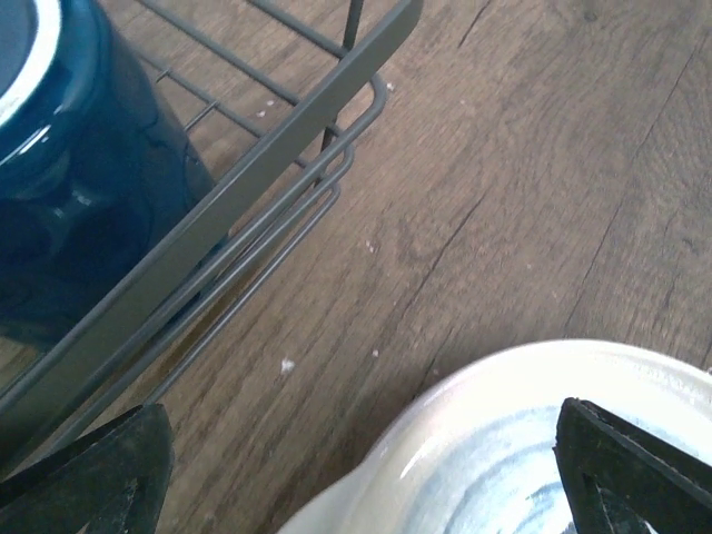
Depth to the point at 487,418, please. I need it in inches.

~6.1 in

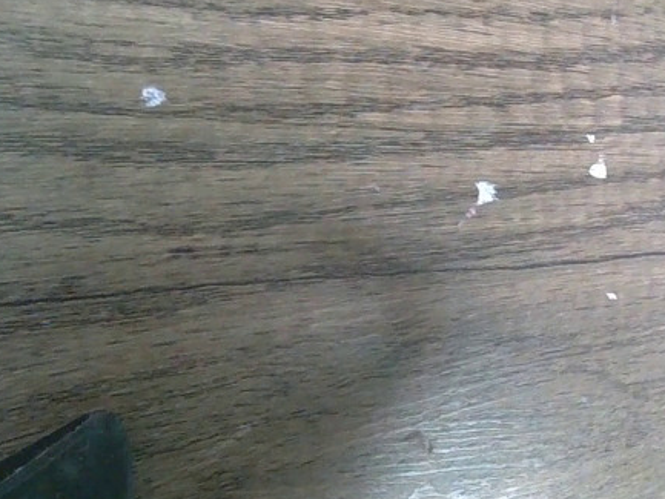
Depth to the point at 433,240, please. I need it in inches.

~4.9 in

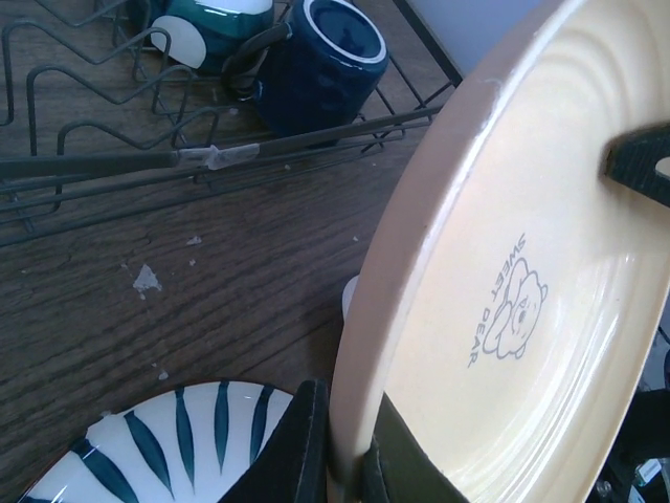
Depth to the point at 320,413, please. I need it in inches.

~2.8 in

